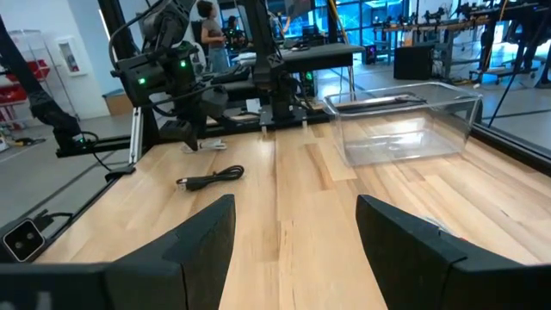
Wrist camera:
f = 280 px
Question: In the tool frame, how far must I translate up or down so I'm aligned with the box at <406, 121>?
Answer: down by 51 mm

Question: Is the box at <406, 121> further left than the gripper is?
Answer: nope

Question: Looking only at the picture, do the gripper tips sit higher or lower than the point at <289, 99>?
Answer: lower

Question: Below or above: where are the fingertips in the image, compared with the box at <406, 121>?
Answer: below

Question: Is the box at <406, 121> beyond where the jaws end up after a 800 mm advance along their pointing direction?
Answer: nope

